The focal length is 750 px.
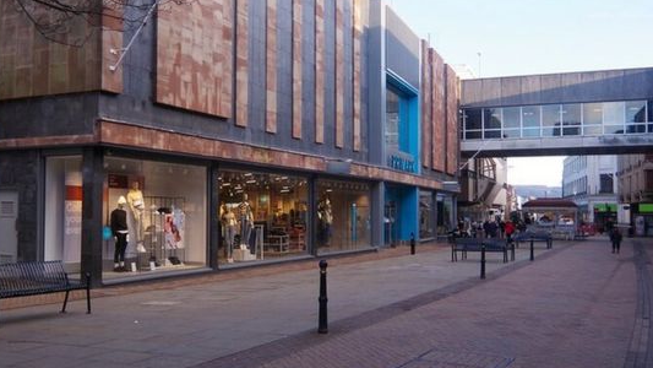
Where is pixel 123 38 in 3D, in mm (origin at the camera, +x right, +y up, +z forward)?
(-4646, 3319, 16849)

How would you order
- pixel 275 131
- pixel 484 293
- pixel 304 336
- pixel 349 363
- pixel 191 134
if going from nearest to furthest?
pixel 349 363
pixel 304 336
pixel 484 293
pixel 191 134
pixel 275 131

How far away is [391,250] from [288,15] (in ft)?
43.5

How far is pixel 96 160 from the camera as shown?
16279mm

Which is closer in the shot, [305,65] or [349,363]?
[349,363]

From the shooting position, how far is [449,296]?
15.3 meters

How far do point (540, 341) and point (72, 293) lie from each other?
9.19 metres

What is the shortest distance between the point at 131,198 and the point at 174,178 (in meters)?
1.81

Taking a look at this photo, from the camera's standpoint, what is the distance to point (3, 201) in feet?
57.8

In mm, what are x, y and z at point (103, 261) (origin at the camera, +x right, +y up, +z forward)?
(-5126, -1789, 16938)

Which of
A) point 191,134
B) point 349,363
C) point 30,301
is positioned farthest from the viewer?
point 191,134

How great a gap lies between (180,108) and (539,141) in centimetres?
3691

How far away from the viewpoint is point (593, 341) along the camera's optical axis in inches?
405

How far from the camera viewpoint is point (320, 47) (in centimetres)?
2798

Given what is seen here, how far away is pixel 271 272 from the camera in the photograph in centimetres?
2187

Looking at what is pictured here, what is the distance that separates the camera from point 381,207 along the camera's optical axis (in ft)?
112

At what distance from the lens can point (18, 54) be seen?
17.3m

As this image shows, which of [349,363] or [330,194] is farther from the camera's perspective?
[330,194]

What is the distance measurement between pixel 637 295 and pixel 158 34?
12.4m

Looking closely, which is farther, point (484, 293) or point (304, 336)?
point (484, 293)

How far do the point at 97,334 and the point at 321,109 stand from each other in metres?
18.8

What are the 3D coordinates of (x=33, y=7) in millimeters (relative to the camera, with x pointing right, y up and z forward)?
(-6705, 4030, 16768)

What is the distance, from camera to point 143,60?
57.9ft
